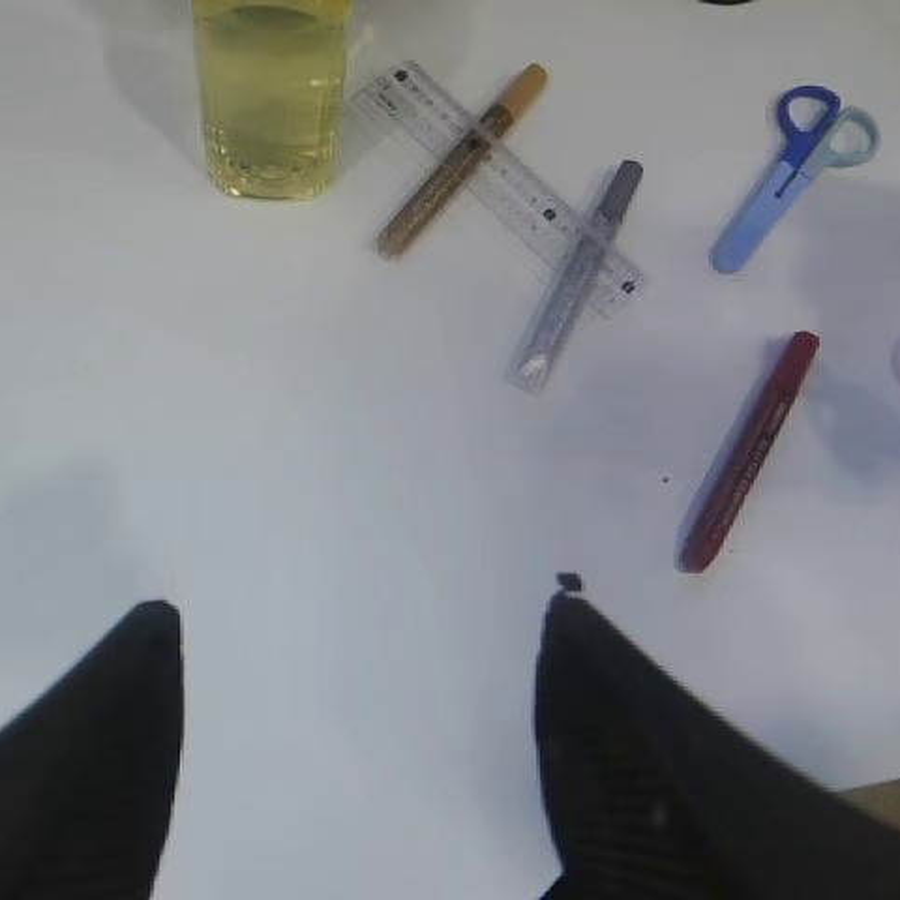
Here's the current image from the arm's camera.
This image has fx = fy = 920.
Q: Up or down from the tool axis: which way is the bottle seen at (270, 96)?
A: up
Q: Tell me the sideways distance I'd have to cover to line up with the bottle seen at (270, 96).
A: 3.3 centimeters left
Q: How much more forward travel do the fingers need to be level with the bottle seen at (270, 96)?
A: 28.7 centimeters
